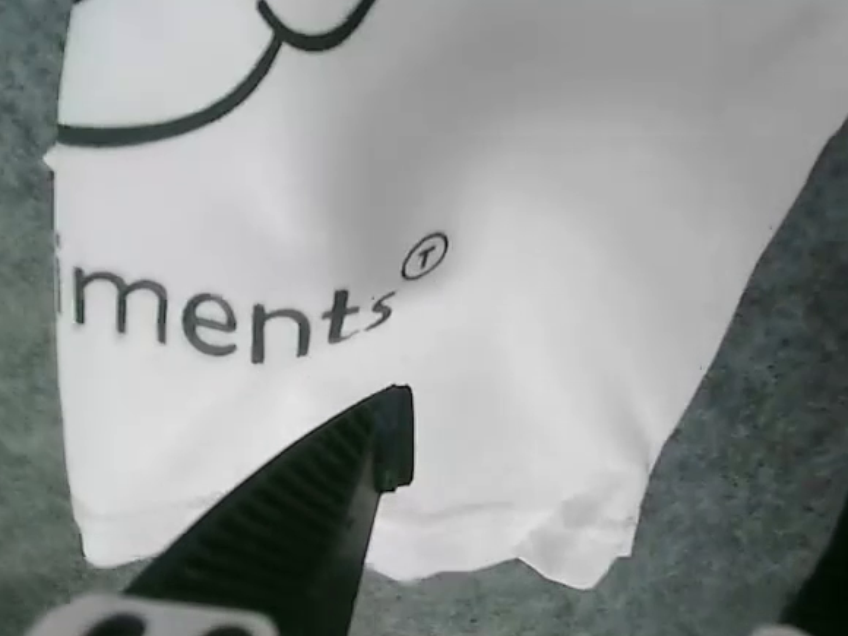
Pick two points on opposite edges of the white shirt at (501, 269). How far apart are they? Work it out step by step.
Physical size ≈ 17.2 cm
Edges: (56, 269), (753, 269)
Apparent size = 753 − 56 = 697 px
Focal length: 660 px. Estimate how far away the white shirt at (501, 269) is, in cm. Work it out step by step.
Depth = focal length × physical size ÷ apparent size = 660 × 17.2 ÷ 697 = 16.3 cm
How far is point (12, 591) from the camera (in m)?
0.220
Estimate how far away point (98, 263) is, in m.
0.163
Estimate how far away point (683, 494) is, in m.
0.197
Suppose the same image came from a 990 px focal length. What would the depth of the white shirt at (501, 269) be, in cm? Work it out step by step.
Depth = focal length × physical size ÷ apparent size = 990 × 17.2 ÷ 697 = 24.4 cm
